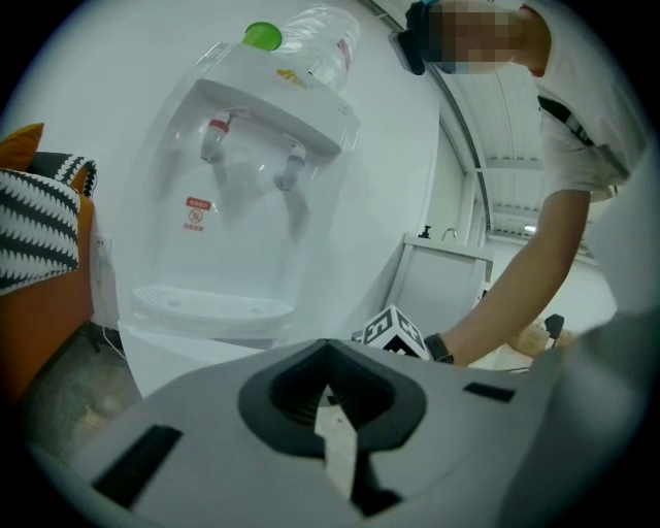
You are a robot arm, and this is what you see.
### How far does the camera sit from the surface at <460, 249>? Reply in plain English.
64.7 cm from the camera.

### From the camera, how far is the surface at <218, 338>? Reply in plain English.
The camera is 18.7 cm from the surface at <218, 338>.

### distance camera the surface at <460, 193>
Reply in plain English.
Around 191.8 cm.

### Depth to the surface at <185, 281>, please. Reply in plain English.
Roughly 17.7 cm.

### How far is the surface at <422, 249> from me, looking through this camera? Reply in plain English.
83.5 cm or so.

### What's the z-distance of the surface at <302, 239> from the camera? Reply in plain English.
Estimated at 26.0 cm.

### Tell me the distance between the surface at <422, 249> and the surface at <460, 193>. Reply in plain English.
Just about 215.9 cm.

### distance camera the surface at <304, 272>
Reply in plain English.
Its depth is about 26.1 cm.

